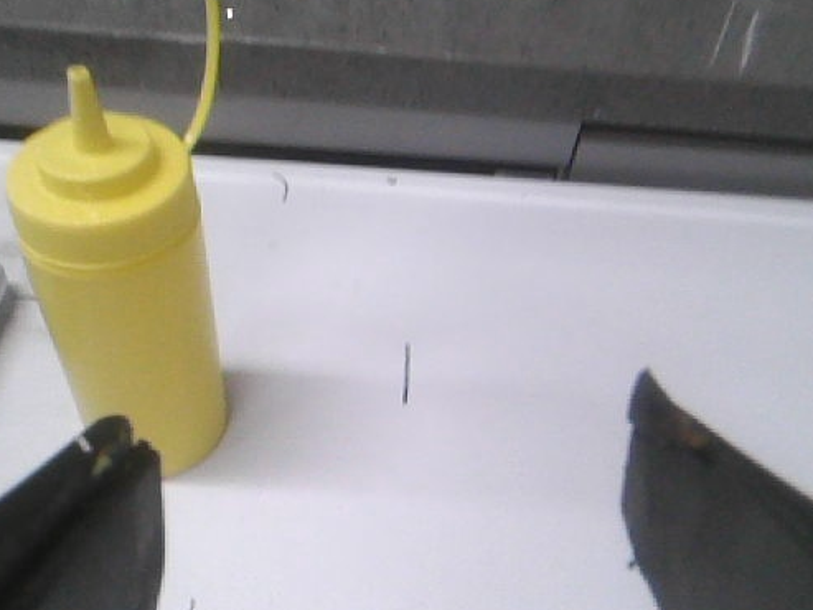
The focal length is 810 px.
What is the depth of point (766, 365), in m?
0.43
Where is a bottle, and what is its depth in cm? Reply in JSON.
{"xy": [103, 190], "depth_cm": 25.9}
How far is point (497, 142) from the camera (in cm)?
51.8
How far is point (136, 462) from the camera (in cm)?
10.5
